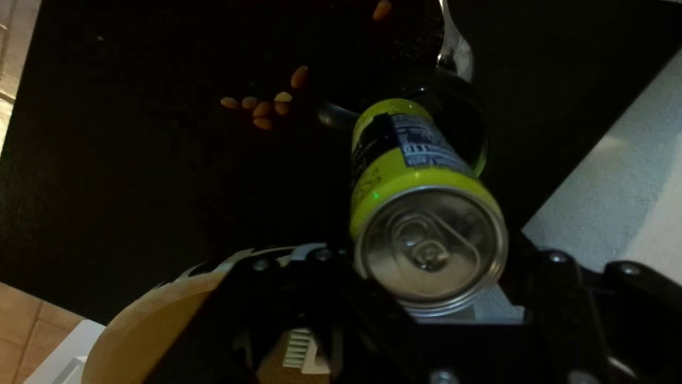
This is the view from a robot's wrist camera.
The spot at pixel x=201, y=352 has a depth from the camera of 83 millimetres.
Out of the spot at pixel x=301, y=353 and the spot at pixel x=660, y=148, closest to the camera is the spot at pixel x=660, y=148.
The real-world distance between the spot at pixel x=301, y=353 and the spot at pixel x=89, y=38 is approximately 349 millimetres.
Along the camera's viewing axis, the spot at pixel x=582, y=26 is 338 millimetres out.
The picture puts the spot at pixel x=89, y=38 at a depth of 347 millimetres.
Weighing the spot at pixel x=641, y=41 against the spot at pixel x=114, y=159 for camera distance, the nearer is the spot at pixel x=641, y=41.
